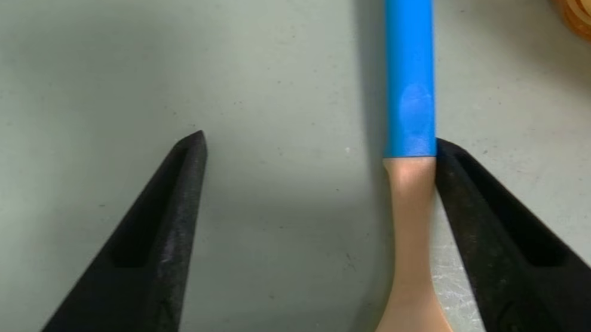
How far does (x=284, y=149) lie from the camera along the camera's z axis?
121 mm

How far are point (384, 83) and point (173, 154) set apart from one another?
69 millimetres

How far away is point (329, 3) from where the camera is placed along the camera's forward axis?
0.123 m

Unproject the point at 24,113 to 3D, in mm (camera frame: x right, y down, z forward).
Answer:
(-86, -17, 118)

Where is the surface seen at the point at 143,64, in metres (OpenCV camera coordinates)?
(-0.048, -0.032, 0.120)

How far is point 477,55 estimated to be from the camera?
0.126m

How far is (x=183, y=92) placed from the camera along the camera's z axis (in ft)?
0.395

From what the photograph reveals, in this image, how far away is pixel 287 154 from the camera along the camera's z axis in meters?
0.121

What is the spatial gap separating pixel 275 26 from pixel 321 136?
0.038 m

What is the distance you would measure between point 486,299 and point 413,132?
0.047 m

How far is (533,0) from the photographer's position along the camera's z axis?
0.128 metres

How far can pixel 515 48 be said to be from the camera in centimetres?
12.7

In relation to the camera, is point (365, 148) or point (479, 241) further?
point (365, 148)

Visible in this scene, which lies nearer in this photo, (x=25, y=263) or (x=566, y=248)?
(x=566, y=248)

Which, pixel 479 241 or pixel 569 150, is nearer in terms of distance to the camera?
pixel 479 241

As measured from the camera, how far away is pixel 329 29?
0.123 m
